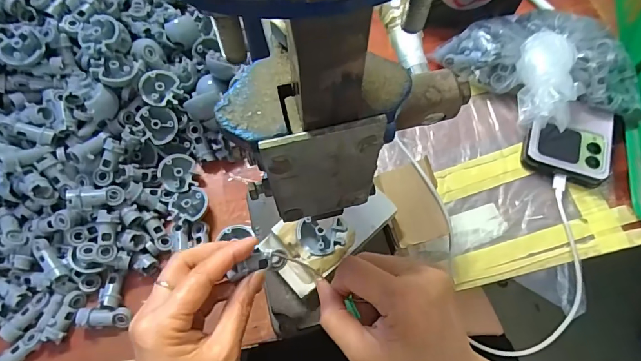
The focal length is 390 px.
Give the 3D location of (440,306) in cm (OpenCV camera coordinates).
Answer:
(6.9, 7.3, 22.9)

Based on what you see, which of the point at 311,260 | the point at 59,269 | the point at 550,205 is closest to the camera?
the point at 311,260

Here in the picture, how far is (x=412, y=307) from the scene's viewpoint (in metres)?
0.22

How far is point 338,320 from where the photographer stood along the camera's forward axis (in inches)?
9.81

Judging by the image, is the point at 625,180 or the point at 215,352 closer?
the point at 215,352

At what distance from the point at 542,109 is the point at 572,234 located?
0.13m

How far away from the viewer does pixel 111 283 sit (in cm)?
35.0

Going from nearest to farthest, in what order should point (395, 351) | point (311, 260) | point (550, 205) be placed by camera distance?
1. point (395, 351)
2. point (311, 260)
3. point (550, 205)

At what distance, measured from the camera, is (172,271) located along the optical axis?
10.15 inches

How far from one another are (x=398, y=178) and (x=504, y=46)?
0.20 meters

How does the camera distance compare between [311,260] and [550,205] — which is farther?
[550,205]

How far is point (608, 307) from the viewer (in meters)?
1.00

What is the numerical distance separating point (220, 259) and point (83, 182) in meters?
0.20

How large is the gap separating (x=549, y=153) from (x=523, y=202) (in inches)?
2.24

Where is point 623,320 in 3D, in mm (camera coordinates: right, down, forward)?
(781, 360, 1018)

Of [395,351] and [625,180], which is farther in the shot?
[625,180]

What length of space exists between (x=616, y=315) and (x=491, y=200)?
91.6cm

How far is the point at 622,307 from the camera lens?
101.1 cm

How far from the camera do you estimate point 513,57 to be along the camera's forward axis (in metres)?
0.42

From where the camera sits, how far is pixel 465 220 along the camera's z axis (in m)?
0.38

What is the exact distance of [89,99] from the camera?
364mm

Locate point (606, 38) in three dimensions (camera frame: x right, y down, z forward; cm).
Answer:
(30.4, -15.1, 41.9)

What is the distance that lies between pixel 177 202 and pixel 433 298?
25.8 cm
